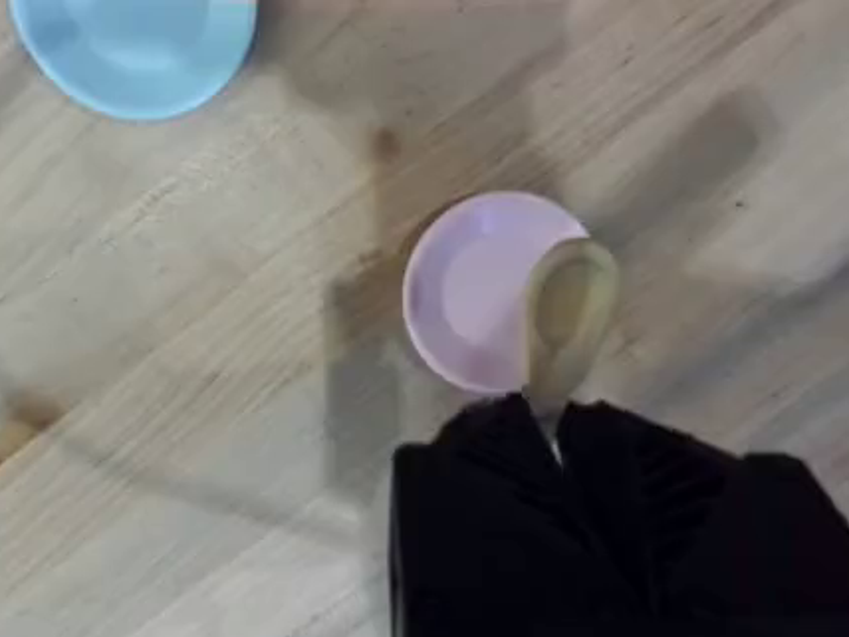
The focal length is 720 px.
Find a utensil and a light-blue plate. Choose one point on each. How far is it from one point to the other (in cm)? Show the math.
Utensil: at (570, 306), depth ≈ 18.8 cm
Light-blue plate: at (133, 46), depth ≈ 25.0 cm
Gap in the image plane ≈ 16.5 cm
Depth gap = 25.0 − 18.8 = 6.2 cm
Distance = √(gap in the image plane² + depth gap²) = √(16.5² + 6.2²) = 17.6 cm
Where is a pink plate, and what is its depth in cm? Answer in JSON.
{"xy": [485, 288], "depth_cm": 28.7}
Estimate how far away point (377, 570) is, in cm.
32.3
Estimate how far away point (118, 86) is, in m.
0.25
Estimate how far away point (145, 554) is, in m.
0.31
